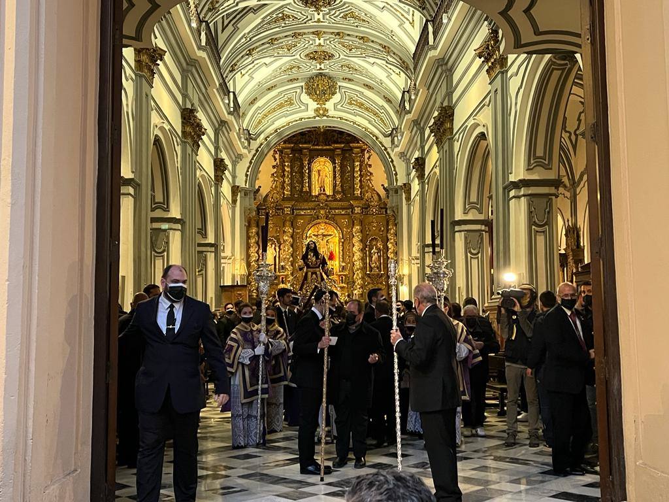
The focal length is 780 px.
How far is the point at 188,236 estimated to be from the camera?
60.3 feet

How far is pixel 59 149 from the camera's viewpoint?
12.5 ft

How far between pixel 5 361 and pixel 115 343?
3.84 feet

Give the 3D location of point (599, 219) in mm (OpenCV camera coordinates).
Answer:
(1513, -181, 4480)

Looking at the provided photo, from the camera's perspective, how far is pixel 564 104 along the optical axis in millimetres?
12727

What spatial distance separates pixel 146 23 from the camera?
23.5 feet

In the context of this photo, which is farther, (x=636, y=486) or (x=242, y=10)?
(x=242, y=10)

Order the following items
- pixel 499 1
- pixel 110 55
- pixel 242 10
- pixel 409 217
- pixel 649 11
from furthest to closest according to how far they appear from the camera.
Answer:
pixel 409 217
pixel 242 10
pixel 499 1
pixel 110 55
pixel 649 11

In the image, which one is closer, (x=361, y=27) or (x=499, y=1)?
(x=499, y=1)

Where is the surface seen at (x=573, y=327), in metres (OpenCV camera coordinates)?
(2.09, 0.67, 6.84)

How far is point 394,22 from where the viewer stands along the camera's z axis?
22.8 meters

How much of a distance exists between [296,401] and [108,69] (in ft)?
20.6

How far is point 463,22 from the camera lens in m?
16.0

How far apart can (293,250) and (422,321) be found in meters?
30.1

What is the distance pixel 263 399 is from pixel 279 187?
2755 centimetres

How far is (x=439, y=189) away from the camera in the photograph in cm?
1986

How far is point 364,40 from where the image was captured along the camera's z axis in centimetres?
2502

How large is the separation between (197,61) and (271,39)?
21.1ft

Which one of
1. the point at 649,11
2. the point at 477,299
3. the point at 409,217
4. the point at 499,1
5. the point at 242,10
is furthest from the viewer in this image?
the point at 409,217

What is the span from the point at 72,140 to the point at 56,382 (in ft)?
4.03

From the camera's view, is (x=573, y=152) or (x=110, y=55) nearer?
(x=110, y=55)

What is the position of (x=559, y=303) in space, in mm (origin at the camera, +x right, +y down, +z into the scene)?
(1998, 467, 6961)

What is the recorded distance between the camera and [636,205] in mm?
4008
